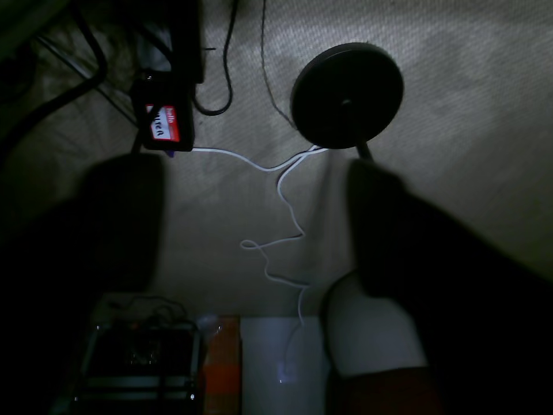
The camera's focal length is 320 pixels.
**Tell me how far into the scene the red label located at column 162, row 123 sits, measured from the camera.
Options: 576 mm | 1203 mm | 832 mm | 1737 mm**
576 mm

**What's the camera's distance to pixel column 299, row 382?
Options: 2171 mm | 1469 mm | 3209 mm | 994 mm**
1469 mm

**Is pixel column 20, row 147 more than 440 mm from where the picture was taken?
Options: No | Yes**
Yes

